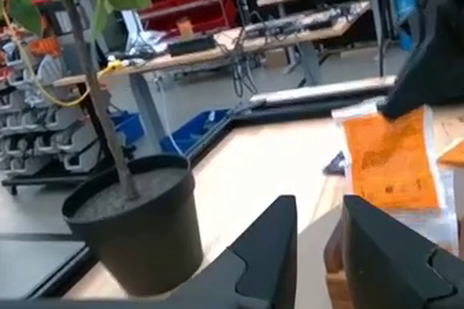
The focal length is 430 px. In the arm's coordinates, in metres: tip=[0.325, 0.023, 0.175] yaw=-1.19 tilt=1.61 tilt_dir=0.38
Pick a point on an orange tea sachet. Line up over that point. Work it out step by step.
Orange tea sachet: pixel (387, 160)
Where the gripper would land: below the picture
Gap right in the picture ≈ 0.050 m
Gap up in the picture ≈ 0.179 m
Picture right, in the arm's axes = (cos(yaw), sin(yaw)) = (cos(-1.19), sin(-1.19)) = (0.372, -0.928)
Picture up, in the arm's axes = (-sin(yaw), cos(yaw)) = (0.928, 0.372)
Move = gap right * picture right + gap up * picture up = 0.050 * (0.372, -0.928) + 0.179 * (0.928, 0.372) = (0.185, 0.020) m
Target = tip + move = (0.325, 0.023) + (0.185, 0.020) = (0.510, 0.043) m
Length of the move = sqrt(0.185^2 + 0.020^2) = 0.186 m
Lined up already (within 0.02 m)? 0.186 >= 0.02, so no
